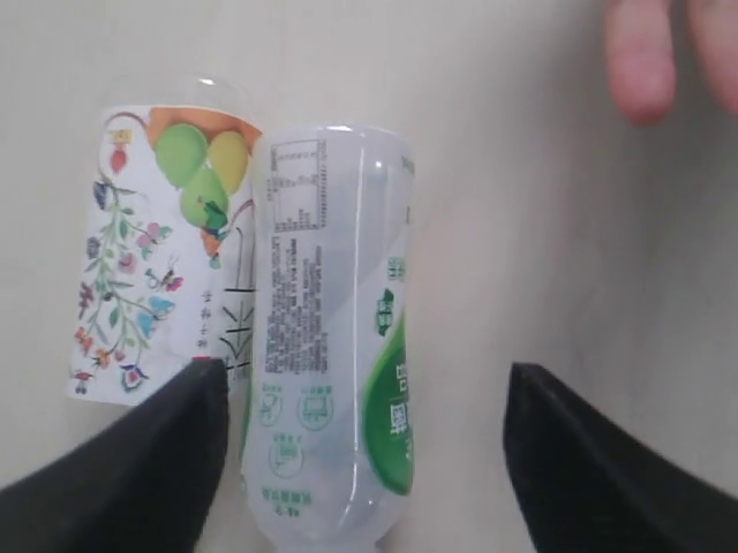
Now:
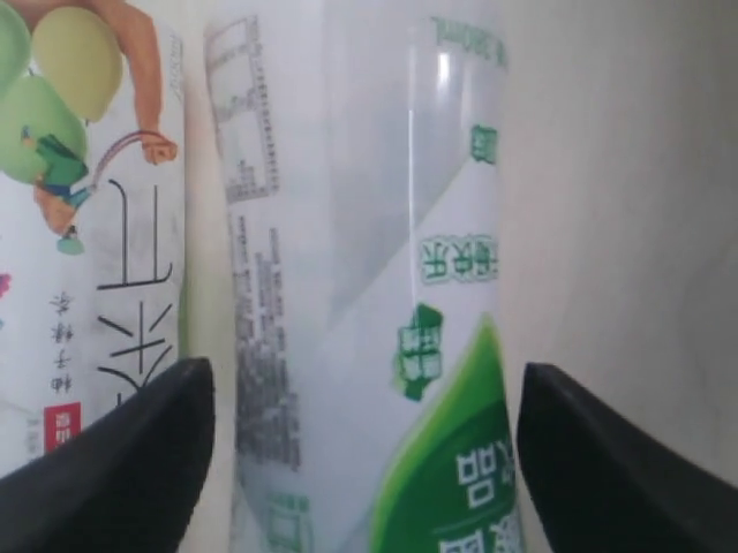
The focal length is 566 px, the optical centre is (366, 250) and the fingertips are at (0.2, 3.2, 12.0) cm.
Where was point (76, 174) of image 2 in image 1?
[222, 223]
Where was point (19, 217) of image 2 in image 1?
[191, 246]
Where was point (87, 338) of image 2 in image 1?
[216, 318]
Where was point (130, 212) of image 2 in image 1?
[243, 246]
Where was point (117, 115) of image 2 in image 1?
[243, 190]
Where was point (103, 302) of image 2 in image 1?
[225, 298]
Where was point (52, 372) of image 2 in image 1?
[198, 336]
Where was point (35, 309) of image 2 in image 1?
[193, 298]
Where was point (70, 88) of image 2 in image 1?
[224, 175]
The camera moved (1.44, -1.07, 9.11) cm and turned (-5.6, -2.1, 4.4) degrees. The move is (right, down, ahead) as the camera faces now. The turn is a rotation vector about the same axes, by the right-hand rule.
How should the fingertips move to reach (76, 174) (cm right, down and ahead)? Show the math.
Same point in image 1: (222, 223)
Lens distortion: small
With the camera's turn undone = (222, 223) rotated by (5.6, 2.1, -4.4) degrees = (239, 178)
Shift in x = 239 - 76 = 163 px
Pixels from centre = 239 - 366 = -127 px
Depth = (focal length * move right - pixels from centre * move ahead) / shift = (566 * 1.44 - (-127) * 9.11) / 163 = (815.04 - (-1156.97)) / 163 = 1972.01 / 163 = 12.1 cm
Right of the camera = (x - centre x) * depth / focal length = (76 - 366) * 12.1 / 566 = -6.2 cm
Down from the camera = (y - centre y) * depth / focal length = (174 - 250) * 12.1 / 566 = -1.6 cm
Offset = (right, down, depth) - fingertips = (-6.2, -1.6, 12.1) - (0.2, 3.2, 12.0) = (-6.4, -4.8, 0.1) cm
If I closed now, would that point be between the fingertips? no
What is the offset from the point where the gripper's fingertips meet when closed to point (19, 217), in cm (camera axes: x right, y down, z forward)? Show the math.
Same point in image 1: (191, 246)
Lens distortion: small
With the camera's turn undone = (191, 246) rotated by (5.6, 2.1, -4.4) degrees = (211, 203)
Shift in x = 211 - 19 = 192 px
Pixels from centre = 211 - 366 = -155 px
Depth = (focal length * move right - pixels from centre * move ahead) / shift = (566 * 1.44 - (-155) * 9.11) / 192 = (815.04 - (-1412.05)) / 192 = 2227.09 / 192 = 11.6 cm
Right of the camera = (x - centre x) * depth / focal length = (19 - 366) * 11.6 / 566 = -7.1 cm
Down from the camera = (y - centre y) * depth / focal length = (217 - 250) * 11.6 / 566 = -0.7 cm
Offset = (right, down, depth) - fingertips = (-7.1, -0.7, 11.6) - (0.2, 3.2, 12.0) = (-7.3, -3.9, -0.4) cm
If I closed now, would that point be between the fingertips? no
